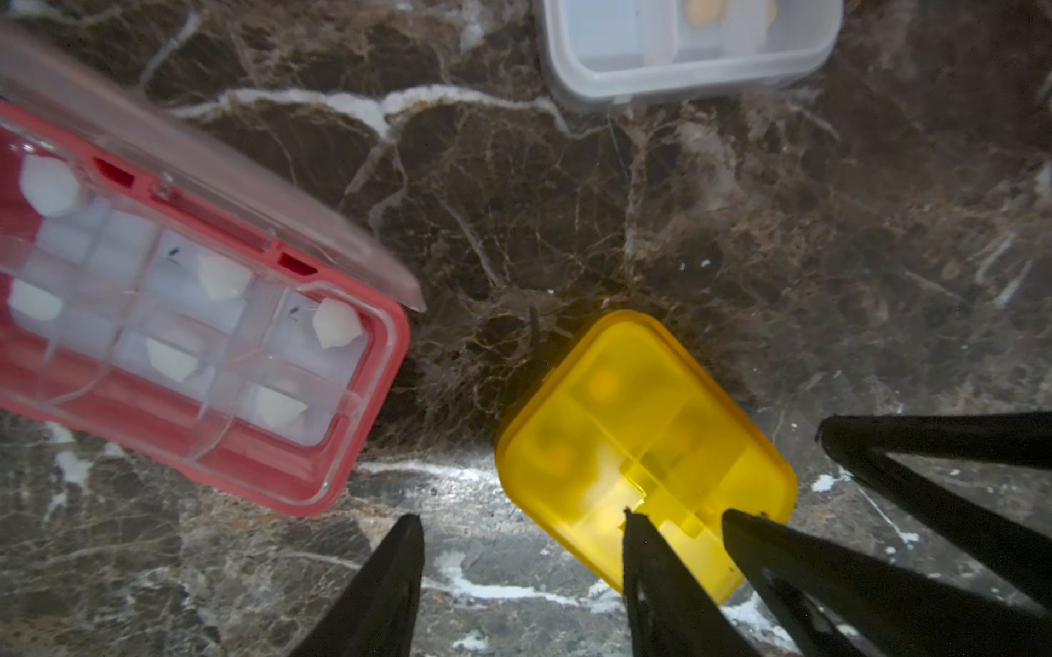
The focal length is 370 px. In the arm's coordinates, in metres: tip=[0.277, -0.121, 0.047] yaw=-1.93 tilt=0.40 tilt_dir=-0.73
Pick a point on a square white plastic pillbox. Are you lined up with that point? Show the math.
Square white plastic pillbox: pixel (622, 51)
Spot straight below the gripper: (511, 494)
Offset right in the image ≈ 0.038 m
Offset up in the image ≈ 0.131 m
Image right, in the arm's axes = (cos(yaw), sin(yaw)) = (cos(-1.93), sin(-1.93)) = (-0.352, -0.936)
Image up, in the arm's axes = (-sin(yaw), cos(yaw)) = (0.936, -0.352)
Move = offset right × image right + offset up × image up = 0.038 × (-0.352, -0.936) + 0.131 × (0.936, -0.352) = (0.109, -0.082) m
Goal = tip + move = (0.277, -0.121) + (0.109, -0.082) = (0.386, -0.203) m
Length of the move = √(0.109² + (-0.082)²) = 0.136 m
Lined up (within 0.02 m)? 0.136 ≥ 0.02, so no
